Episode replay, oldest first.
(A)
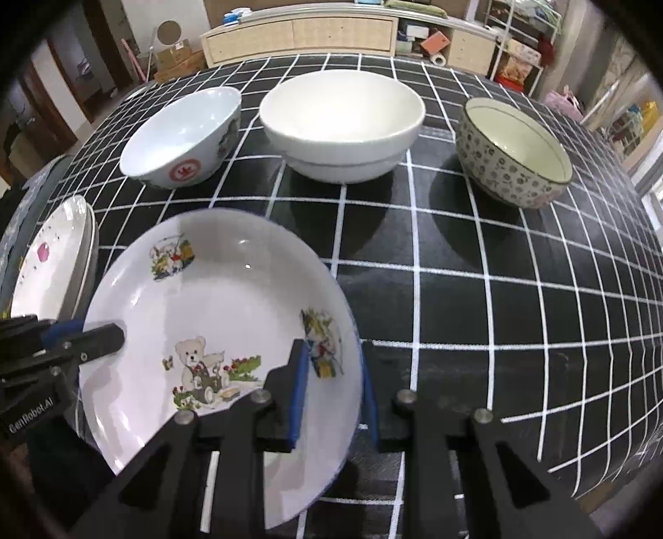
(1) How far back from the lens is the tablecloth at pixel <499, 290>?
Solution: 143 millimeters
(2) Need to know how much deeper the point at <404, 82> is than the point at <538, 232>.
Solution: 101 millimeters
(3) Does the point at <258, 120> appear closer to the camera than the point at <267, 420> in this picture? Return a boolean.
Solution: False
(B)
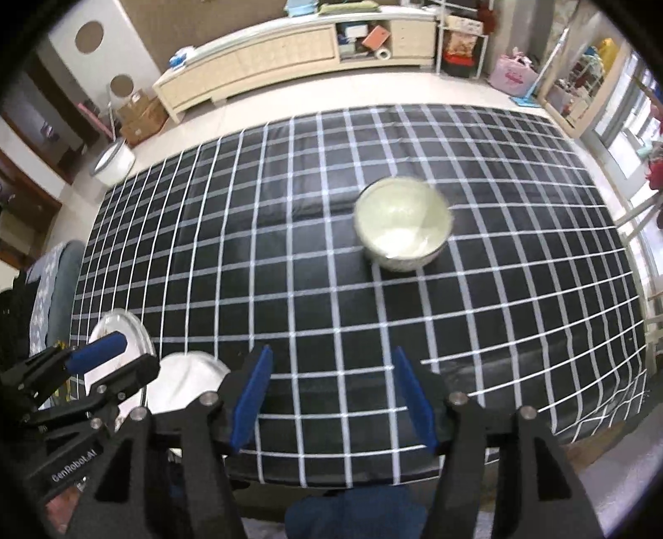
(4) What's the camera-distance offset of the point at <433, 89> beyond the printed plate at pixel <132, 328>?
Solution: 825 millimeters
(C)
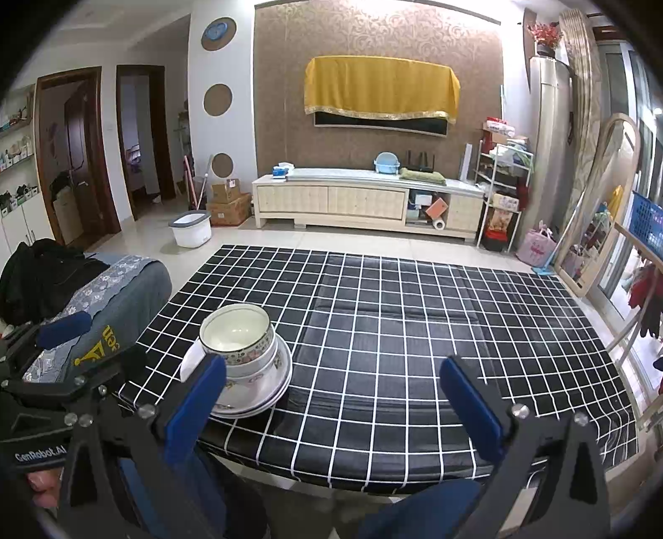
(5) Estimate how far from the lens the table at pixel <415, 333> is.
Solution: 477 millimeters
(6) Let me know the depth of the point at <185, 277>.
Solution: 1386 millimeters
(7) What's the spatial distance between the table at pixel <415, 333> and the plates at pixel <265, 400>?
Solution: 314 millimeters
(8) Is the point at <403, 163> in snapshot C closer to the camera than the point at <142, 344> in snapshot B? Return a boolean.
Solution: False
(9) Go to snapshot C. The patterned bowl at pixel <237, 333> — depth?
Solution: 323 millimeters
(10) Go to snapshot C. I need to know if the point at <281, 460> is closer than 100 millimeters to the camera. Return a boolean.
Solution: False
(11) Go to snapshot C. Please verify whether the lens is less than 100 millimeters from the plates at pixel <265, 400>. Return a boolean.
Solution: False
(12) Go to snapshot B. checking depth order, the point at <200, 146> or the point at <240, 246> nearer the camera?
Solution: The point at <240, 246>
